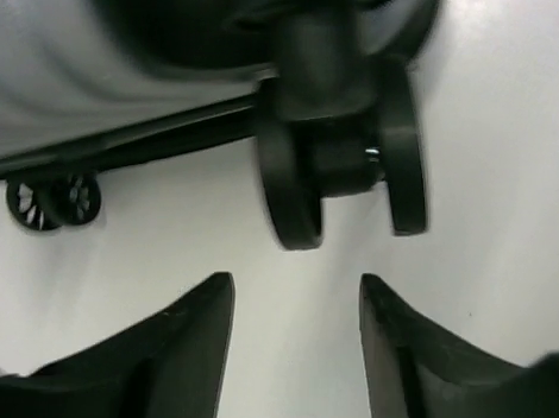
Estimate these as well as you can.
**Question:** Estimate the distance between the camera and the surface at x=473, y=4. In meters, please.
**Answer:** 0.265

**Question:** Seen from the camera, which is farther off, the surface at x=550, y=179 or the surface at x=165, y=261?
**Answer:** surface at x=165, y=261

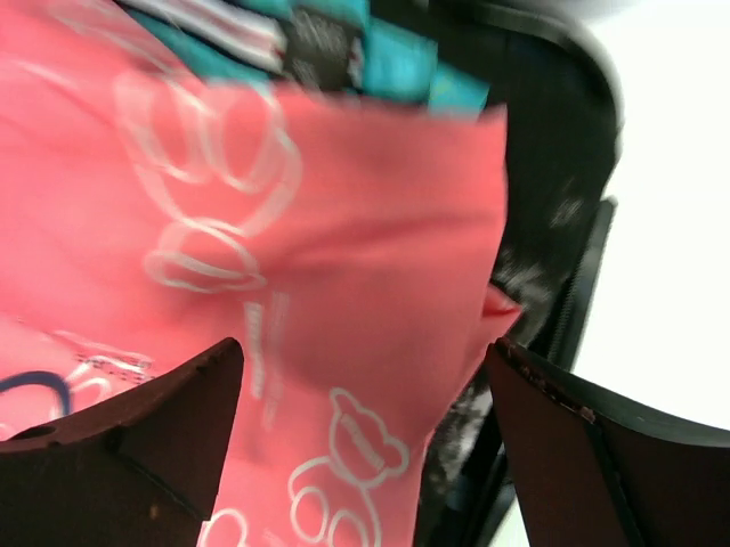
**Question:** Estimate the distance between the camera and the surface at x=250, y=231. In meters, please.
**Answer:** 0.144

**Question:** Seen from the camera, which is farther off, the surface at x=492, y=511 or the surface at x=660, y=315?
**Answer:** surface at x=660, y=315

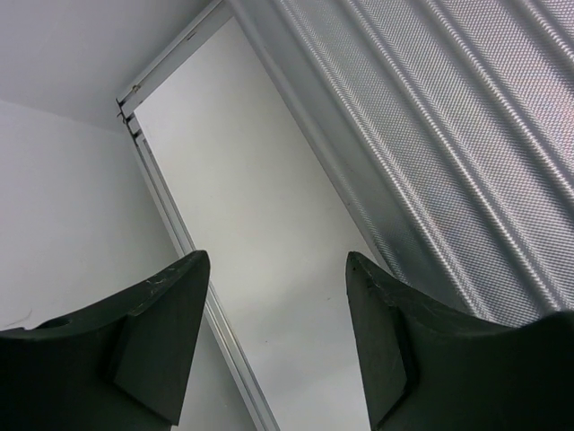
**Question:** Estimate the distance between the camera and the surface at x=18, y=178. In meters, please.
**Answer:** 0.415

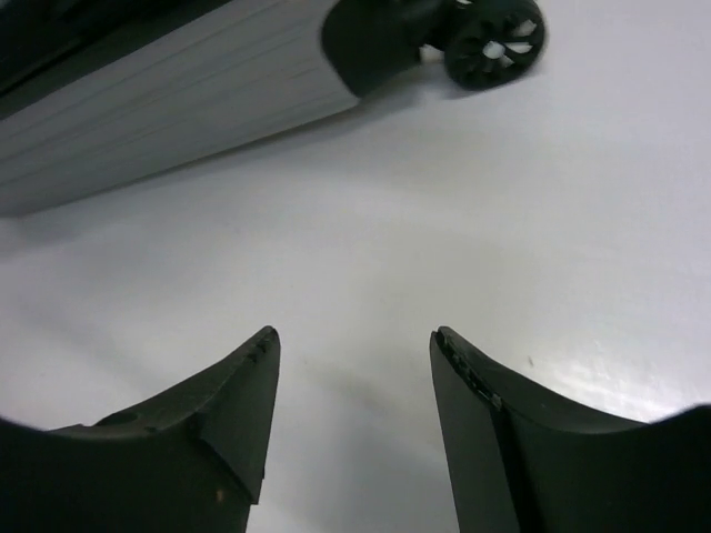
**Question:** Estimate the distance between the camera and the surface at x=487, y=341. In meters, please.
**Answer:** 0.202

